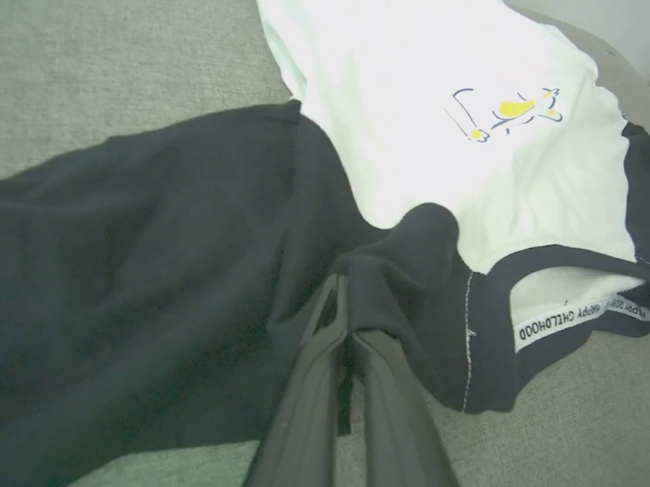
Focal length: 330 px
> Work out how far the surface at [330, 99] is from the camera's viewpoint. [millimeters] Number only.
168
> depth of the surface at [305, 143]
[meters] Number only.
0.150
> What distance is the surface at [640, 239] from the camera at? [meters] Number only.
0.197
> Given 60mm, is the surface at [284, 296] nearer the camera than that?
no
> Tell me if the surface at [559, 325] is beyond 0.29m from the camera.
no
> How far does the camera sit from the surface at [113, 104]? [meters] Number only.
0.142
